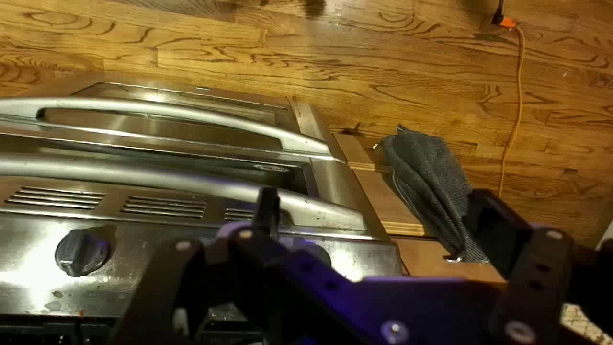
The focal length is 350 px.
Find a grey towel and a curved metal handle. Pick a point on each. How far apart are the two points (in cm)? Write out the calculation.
Grey towel: pixel (433, 188), depth: about 72.0 cm
Curved metal handle: pixel (24, 107), depth: about 61.4 cm
Difference in the image plane: about 76.5 cm
Depth difference = 72.0 - 61.4 = 10.6 cm
Distance = sqrt(difference in the image plane^2 + depth difference^2) = sqrt(76.5^2 + 10.6^2) = 77.2 cm
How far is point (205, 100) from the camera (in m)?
1.059
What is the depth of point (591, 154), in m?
1.477
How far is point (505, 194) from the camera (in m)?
1.509
